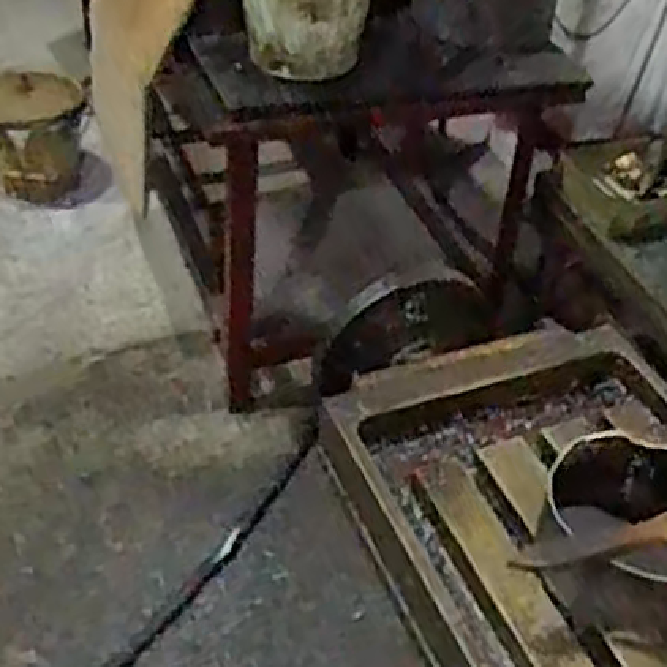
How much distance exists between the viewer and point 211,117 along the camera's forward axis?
147.9 cm

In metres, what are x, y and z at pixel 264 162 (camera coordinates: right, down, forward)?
(-0.165, -0.414, 2.358)

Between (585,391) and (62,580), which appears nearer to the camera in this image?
(585,391)

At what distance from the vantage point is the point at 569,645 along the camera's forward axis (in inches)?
21.18

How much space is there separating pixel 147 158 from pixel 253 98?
2.429 feet

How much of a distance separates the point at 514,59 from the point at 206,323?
79.7 cm

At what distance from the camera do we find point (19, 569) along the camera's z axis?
5.059ft

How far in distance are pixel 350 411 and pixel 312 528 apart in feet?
3.35

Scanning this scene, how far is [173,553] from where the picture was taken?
158.0 centimetres

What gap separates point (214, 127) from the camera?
4.802 feet

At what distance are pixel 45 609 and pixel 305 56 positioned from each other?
0.89 m

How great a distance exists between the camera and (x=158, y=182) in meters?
2.17

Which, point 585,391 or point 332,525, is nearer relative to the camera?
point 585,391

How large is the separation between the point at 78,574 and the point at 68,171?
0.97m

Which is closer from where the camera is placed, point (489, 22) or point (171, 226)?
point (489, 22)

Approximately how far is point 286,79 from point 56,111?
842 mm

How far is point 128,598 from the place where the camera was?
1.53m

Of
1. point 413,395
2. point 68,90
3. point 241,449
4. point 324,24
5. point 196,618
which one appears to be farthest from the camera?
point 68,90

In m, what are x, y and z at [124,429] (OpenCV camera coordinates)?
(-0.367, 0.166, 1.779)

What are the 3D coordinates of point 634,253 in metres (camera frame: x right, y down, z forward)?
(0.481, -0.127, 1.535)

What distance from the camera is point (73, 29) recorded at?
2.48 meters

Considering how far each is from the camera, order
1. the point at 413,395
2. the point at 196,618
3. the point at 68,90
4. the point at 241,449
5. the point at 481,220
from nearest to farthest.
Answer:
the point at 413,395 → the point at 196,618 → the point at 241,449 → the point at 68,90 → the point at 481,220

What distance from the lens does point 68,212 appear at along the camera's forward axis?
2184 mm
